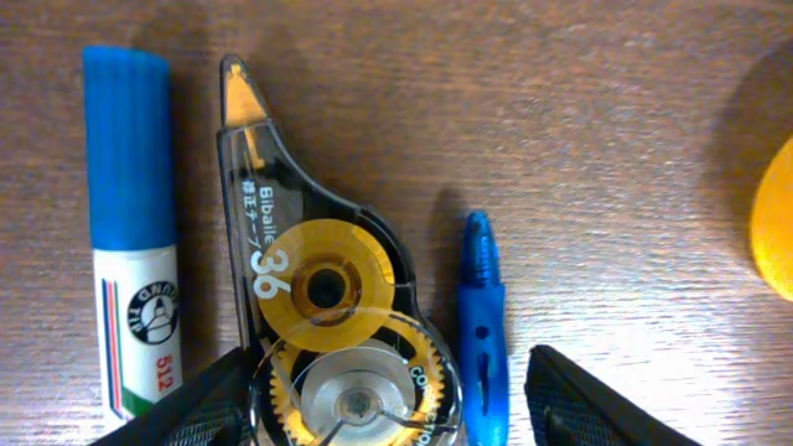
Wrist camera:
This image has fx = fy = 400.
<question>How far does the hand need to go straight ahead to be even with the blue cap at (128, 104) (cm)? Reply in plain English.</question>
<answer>To be level with the blue cap at (128, 104), the gripper must still advance 0.9 cm.</answer>
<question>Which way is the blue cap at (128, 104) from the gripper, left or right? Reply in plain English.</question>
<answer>With the gripper as reference, the blue cap at (128, 104) sits to the left.</answer>
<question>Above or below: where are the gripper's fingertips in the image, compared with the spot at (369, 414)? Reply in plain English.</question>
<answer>In the image, the gripper's fingertips are above the spot at (369, 414).</answer>
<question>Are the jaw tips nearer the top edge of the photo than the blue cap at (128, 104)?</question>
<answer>No.</answer>
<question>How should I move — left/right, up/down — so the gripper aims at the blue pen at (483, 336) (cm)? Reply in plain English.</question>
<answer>Lining up the fingers on the blue pen at (483, 336) means moving them 2.2 cm to the right and 0.6 cm up.</answer>
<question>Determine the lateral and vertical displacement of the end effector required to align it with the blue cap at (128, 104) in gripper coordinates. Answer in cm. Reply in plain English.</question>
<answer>The alignment correction needed for the blue cap at (128, 104) in the tool frame is 5.1 cm to the left and 5.9 cm up.</answer>
